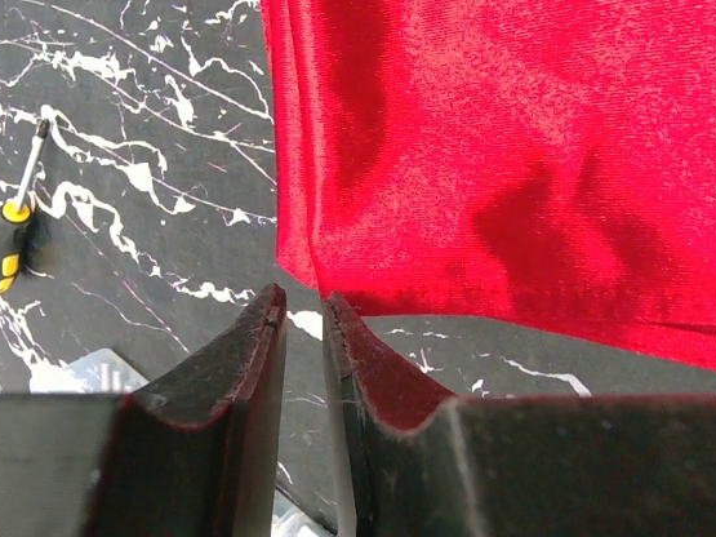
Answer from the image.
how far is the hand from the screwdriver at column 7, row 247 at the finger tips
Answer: Approximately 26.3 cm.
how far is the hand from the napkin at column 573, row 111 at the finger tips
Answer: Approximately 8.0 cm.
